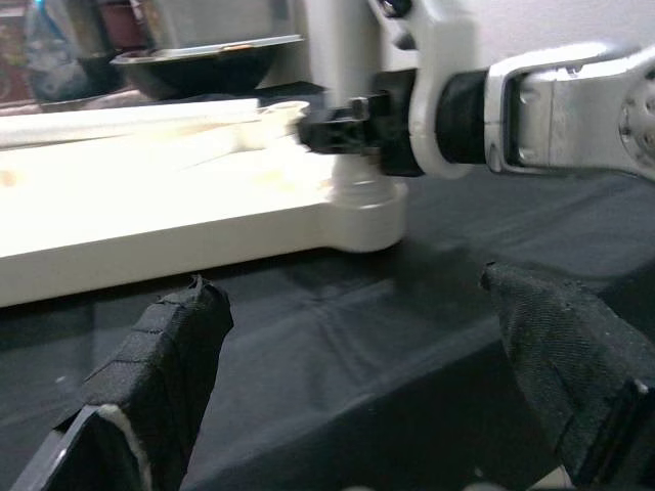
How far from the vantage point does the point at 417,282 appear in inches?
10.01

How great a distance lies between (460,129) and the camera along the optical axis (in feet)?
0.704

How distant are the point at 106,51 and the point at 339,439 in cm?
122.1

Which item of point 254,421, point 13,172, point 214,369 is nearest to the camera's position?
point 214,369

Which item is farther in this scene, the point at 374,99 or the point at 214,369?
the point at 374,99

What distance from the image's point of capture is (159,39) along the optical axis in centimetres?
86.2

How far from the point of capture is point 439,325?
0.219 m

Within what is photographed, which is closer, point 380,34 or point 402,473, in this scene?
point 402,473

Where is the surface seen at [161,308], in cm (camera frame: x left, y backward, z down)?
(3.4, -8.3, 1.2)

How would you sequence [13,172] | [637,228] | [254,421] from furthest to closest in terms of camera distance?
1. [13,172]
2. [637,228]
3. [254,421]

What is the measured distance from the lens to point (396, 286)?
0.252m

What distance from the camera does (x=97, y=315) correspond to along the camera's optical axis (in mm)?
252

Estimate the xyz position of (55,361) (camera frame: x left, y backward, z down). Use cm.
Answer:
(14.7, -22.0, 6.0)

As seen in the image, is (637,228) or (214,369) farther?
(637,228)

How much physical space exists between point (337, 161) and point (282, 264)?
3.09 inches

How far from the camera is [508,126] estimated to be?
20.3cm

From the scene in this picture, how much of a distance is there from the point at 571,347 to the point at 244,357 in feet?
0.549

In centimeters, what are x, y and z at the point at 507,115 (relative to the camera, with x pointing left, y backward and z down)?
(-8.4, -20.1, -6.4)

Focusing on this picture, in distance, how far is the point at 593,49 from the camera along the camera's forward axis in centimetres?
17.7

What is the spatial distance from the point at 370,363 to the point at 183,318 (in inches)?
5.29

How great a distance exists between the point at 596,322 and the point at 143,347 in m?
0.078

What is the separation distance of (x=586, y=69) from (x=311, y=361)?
17.8cm

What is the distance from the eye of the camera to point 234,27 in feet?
2.705
